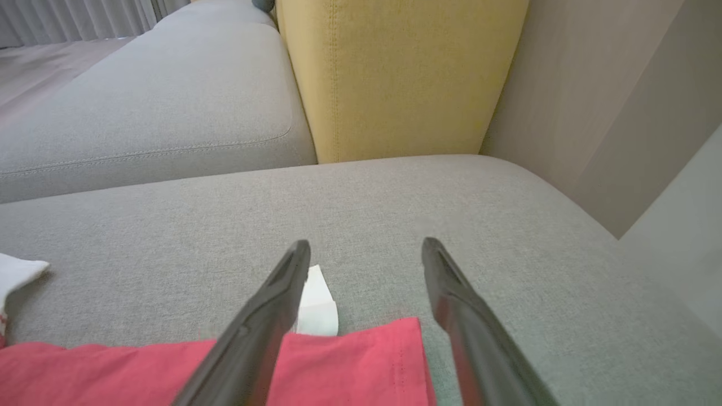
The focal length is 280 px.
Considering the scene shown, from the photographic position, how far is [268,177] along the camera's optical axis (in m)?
0.33

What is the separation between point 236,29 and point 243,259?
1.16 m

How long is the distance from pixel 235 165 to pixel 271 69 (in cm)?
38.1

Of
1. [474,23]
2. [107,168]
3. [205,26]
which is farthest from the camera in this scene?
[205,26]

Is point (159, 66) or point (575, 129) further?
point (159, 66)

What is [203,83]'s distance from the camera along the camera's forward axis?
0.56 m

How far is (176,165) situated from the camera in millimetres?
440

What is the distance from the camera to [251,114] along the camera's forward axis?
19.57 inches

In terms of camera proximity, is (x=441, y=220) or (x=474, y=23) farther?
(x=474, y=23)

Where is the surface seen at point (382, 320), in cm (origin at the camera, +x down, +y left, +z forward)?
(6.4, -1.4, 18.8)

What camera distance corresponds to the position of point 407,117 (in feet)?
1.41

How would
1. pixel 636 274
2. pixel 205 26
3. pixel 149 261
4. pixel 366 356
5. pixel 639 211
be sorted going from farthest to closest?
1. pixel 205 26
2. pixel 639 211
3. pixel 636 274
4. pixel 149 261
5. pixel 366 356

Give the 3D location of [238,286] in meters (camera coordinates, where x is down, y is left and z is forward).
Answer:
(0.044, 0.088, 0.199)

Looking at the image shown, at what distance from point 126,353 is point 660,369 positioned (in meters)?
0.34

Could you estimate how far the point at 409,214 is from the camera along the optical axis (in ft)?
0.89

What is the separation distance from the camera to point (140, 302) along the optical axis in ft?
0.61

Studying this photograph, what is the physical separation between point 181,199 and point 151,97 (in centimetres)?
36.3

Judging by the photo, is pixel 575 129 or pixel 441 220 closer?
pixel 441 220

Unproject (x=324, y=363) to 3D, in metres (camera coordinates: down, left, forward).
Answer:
(0.079, 0.021, 0.158)

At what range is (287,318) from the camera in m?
0.08

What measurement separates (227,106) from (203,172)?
0.14 metres

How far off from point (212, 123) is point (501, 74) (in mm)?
474

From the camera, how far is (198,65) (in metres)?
0.65
